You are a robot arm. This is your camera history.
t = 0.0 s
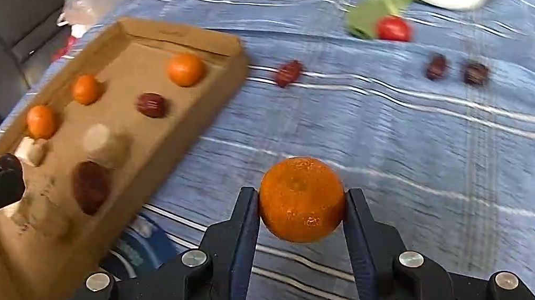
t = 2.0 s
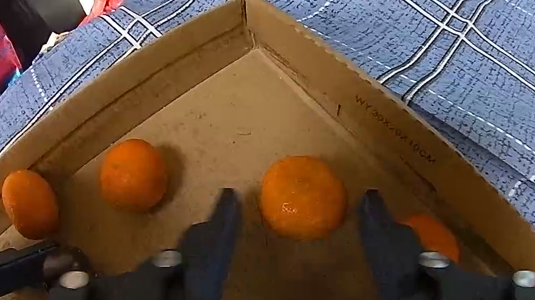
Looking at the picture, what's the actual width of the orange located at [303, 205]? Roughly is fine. I'd estimate 3 centimetres.
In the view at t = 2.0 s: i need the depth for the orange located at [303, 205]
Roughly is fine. That's 11 centimetres.
